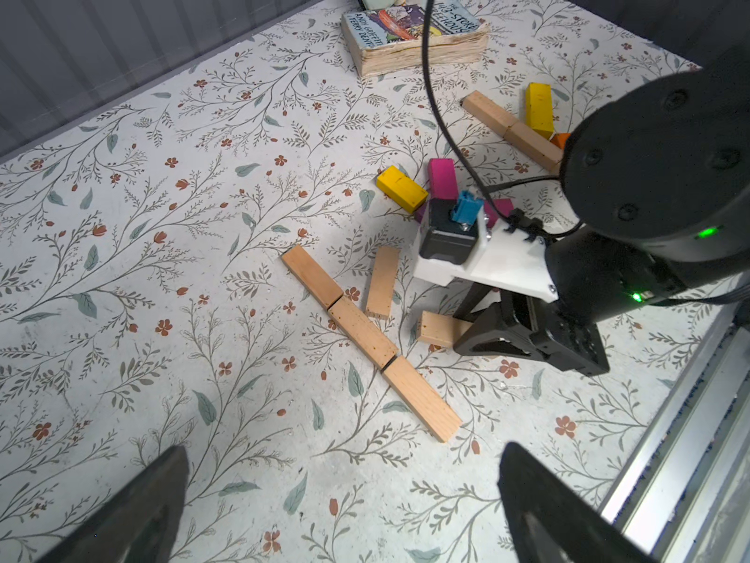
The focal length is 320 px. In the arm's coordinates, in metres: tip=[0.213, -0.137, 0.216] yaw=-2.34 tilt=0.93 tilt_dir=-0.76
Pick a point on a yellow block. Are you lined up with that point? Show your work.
Yellow block: pixel (393, 182)
Where the gripper would land if lowered vertically: (345, 452)
Gap right in the image ≈ 0.060 m
Gap up in the image ≈ 0.271 m
Image right, in the arm's axes = (cos(yaw), sin(yaw)) = (cos(-2.34), sin(-2.34)) = (-0.696, -0.718)
Image up, in the arm's axes = (-sin(yaw), cos(yaw)) = (0.718, -0.696)
Move = gap right · image right + gap up · image up = 0.060 · (-0.696, -0.718) + 0.271 · (0.718, -0.696) = (0.153, -0.232) m
Goal = tip + move = (0.213, -0.137) + (0.153, -0.232) = (0.366, -0.369) m
Distance to move = √(0.153² + (-0.232)²) = 0.278 m
Lined up (within 0.02 m)? 0.278 ≥ 0.02, so no
